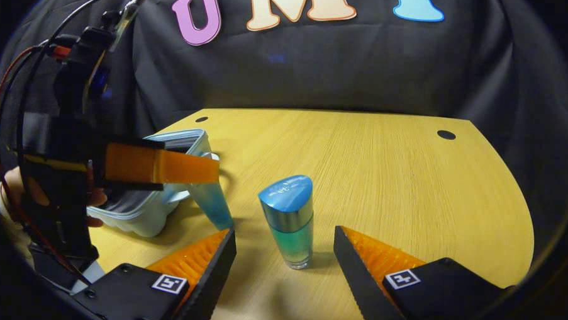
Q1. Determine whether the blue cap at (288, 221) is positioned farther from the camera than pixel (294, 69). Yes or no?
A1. no

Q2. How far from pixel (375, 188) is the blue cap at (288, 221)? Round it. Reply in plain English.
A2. The distance from the blue cap at (288, 221) to pixel (375, 188) is 25 centimeters.

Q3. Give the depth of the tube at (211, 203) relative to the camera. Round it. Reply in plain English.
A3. From the viewpoint of this photo, the tube at (211, 203) is 23 centimeters away.

